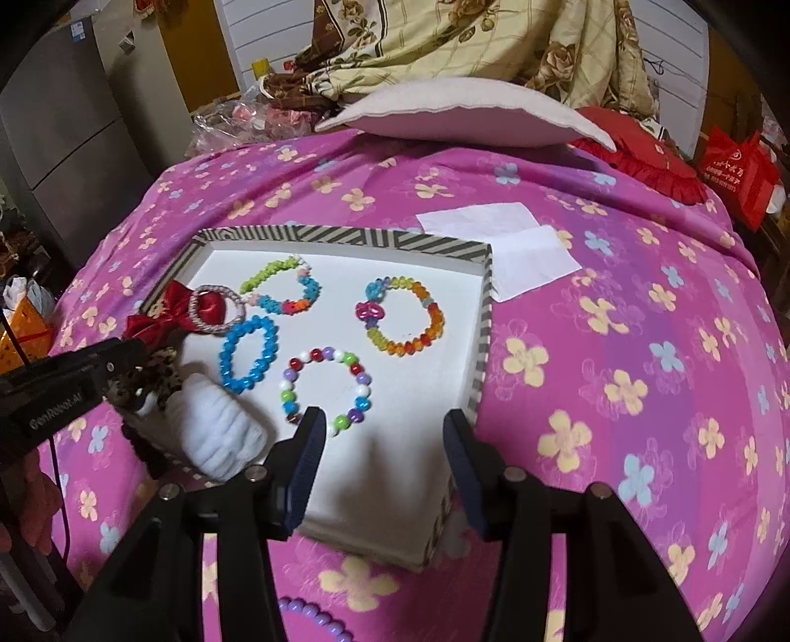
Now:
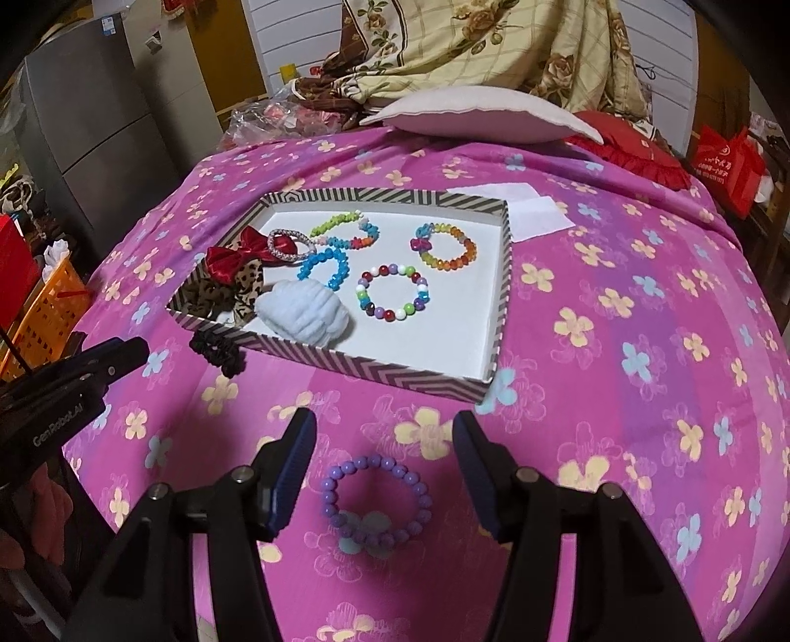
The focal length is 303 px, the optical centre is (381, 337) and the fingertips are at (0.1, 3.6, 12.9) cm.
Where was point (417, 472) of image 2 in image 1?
[343, 621]
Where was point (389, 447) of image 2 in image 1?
[314, 593]
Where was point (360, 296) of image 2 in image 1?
[284, 398]
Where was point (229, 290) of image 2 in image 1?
[149, 372]
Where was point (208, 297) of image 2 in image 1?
[129, 381]
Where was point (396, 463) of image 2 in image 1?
[320, 612]
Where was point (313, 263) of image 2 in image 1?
[239, 335]
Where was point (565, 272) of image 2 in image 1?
[564, 349]
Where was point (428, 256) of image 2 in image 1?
[377, 332]
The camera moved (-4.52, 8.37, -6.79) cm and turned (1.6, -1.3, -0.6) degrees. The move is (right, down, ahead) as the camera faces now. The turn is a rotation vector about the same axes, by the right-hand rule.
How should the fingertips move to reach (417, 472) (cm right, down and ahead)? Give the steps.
In image 1: (343, 621)
Lens distortion: too large to triangulate
Depth by eye ≈ 18.4 cm
Right of the camera ≈ 2.4 cm
Down from the camera ≈ 8.8 cm
Offset = (right, down, depth) - fingertips = (2.4, 8.8, 18.4) - (0.1, 3.6, 12.9) = (2.3, 5.2, 5.5) cm
If I closed now, would that point be between the fingertips? no
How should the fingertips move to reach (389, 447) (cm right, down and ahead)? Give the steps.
In image 1: (314, 593)
Lens distortion: too large to triangulate
Depth by eye ≈ 19.6 cm
Right of the camera ≈ 0.6 cm
Down from the camera ≈ 7.5 cm
Offset = (right, down, depth) - fingertips = (0.6, 7.5, 19.6) - (0.1, 3.6, 12.9) = (0.5, 3.9, 6.7) cm
If I closed now, would that point be between the fingertips? no
